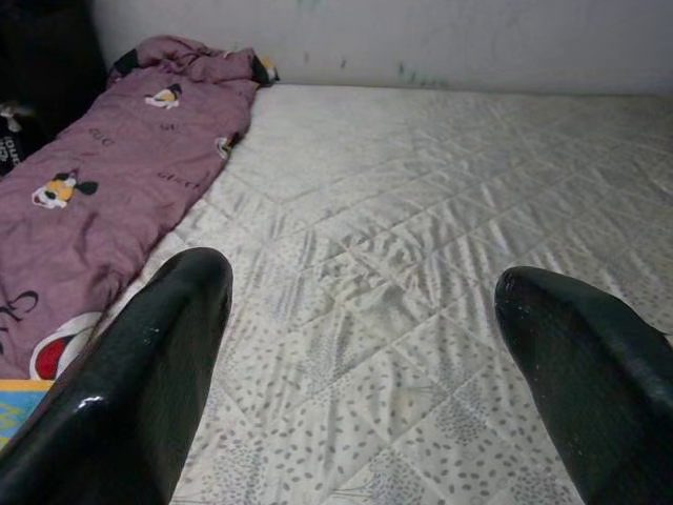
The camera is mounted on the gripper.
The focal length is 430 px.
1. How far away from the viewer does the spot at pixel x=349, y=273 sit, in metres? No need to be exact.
It's about 0.67 m away.
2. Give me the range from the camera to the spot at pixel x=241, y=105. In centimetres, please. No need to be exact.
Somewhere near 114 cm.
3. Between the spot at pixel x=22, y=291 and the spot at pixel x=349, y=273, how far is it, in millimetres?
Roughly 463 mm in a straight line.
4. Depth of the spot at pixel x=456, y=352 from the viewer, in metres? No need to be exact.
Close to 0.55 m.
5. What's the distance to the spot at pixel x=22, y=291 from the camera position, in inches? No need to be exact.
Close to 23 in.
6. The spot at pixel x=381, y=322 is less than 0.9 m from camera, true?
Yes.
